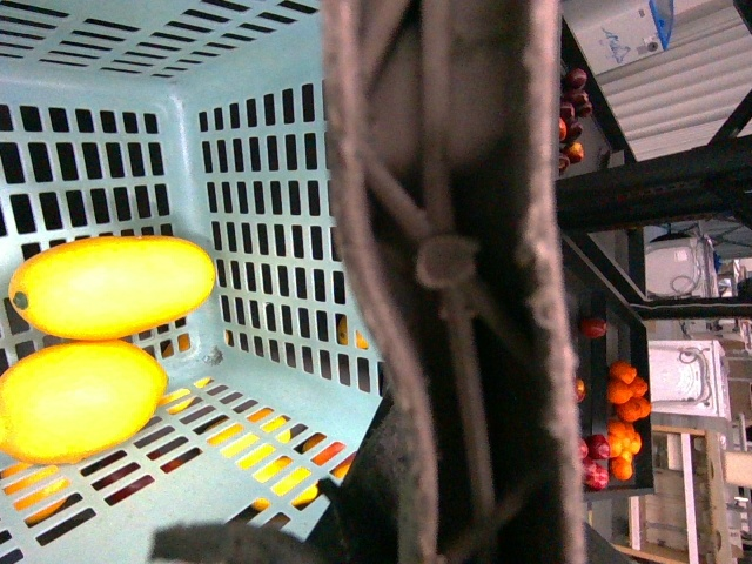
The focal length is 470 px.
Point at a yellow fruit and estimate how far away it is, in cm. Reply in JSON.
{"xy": [98, 288], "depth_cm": 24.1}
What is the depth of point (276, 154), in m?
0.278
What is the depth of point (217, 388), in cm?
32.2
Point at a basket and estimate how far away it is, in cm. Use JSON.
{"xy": [170, 116], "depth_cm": 30.7}
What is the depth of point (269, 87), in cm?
26.6
